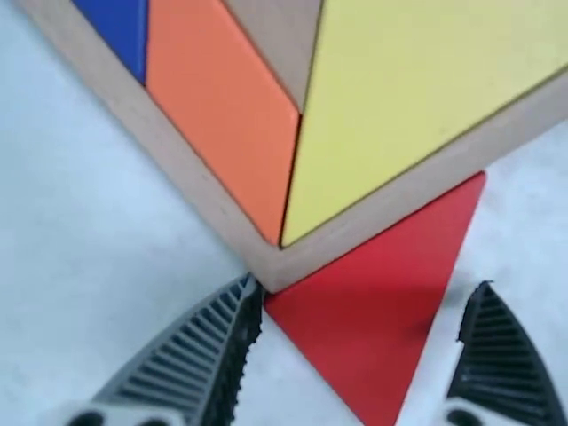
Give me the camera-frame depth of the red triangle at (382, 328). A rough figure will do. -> 12 cm
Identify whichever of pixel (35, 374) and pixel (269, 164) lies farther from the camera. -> pixel (35, 374)
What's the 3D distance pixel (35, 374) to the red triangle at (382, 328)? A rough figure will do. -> 12 cm
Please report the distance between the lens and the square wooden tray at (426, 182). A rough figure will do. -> 10 cm
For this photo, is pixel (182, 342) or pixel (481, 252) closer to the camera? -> pixel (182, 342)
